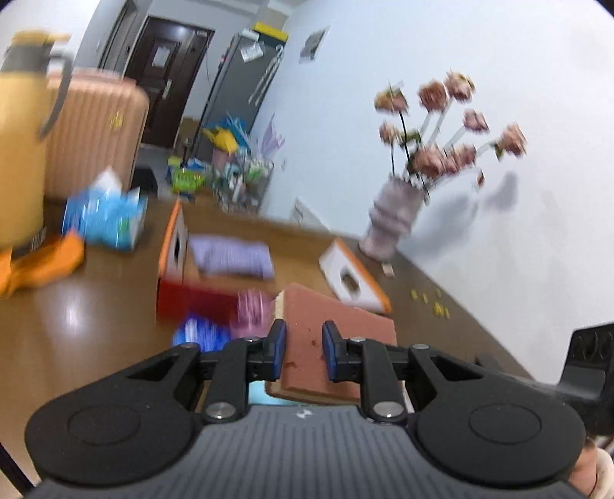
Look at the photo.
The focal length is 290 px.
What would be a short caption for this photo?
Robot gripper over a cluttered table
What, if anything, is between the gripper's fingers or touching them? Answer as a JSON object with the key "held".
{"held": "reddish-brown block-shaped object"}
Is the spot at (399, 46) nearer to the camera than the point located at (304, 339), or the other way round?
The point located at (304, 339).
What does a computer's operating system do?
It manages the computer's hardware and lets other programs run on it.
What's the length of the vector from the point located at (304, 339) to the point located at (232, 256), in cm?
About 31.8 centimetres.
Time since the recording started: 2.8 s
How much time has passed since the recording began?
2.8 seconds have passed since the recording began.
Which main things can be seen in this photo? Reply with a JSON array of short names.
["yellow pitcher-like vessel", "orange item", "beige ribbed object", "blue plastic-looking item", "open brown box", "reddish-brown block-shaped object", "vase of pink flowers", "black gripper", "dark door"]
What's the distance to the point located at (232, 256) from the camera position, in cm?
About 44.0 centimetres.
